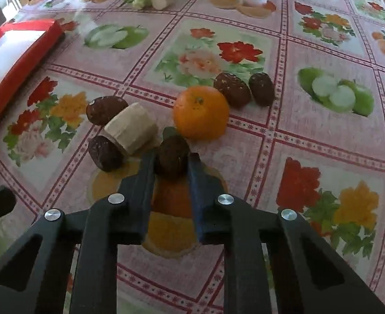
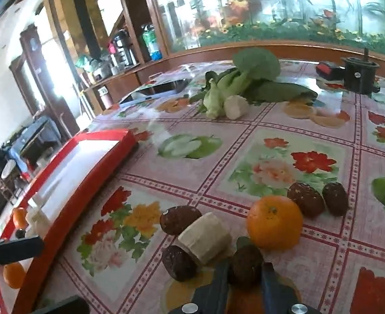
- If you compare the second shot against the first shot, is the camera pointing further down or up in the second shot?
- up
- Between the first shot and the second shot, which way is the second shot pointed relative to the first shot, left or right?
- left
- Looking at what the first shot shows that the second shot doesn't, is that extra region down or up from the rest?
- down
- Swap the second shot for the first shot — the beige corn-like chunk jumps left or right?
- left
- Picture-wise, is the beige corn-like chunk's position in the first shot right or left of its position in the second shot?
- left
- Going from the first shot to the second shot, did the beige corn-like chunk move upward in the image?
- no
